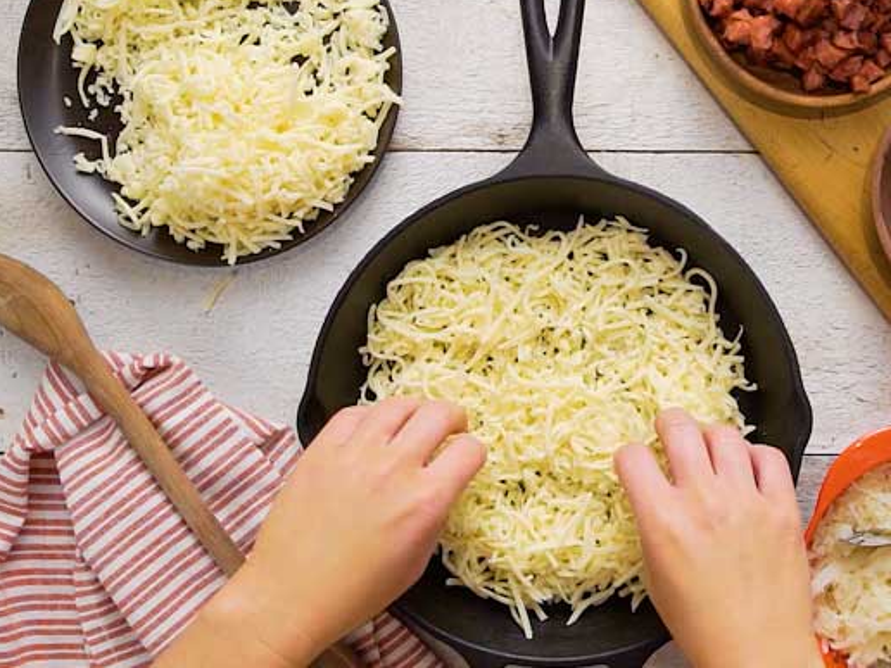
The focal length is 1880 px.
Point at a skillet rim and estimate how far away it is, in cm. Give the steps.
Location: (603, 178)
Edges: (349, 277), (774, 302)
Size in pixels = sqrt((774 - 349)^2 + (302 - 277)^2) = 426 px
Real size: about 22.5 cm
Distance from the camera = focal length * real size / size in pixels = 1880 * 22.5 / 426 = 99.3 cm
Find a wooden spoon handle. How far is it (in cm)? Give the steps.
Location: (157, 460)
Edges: (82, 354), (237, 568)
Size in pixels = sqrt((237 - 82)^2 + (568 - 354)^2) = 264 px
Real size: about 15.1 cm
Distance from the camera = focal length * real size / size in pixels = 1880 * 15.1 / 264 = 107.5 cm
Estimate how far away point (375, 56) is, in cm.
108.8
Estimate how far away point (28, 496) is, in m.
1.110
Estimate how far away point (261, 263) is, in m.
1.117
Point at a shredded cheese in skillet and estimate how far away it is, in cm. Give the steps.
Location: (551, 396)
Edges: (530, 634), (558, 233)
Size in pixels = sqrt((558 - 530)^2 + (634 - 233)^2) = 402 px
Real size: about 22.0 cm
Distance from the camera = focal length * real size / size in pixels = 1880 * 22.0 / 402 = 102.9 cm
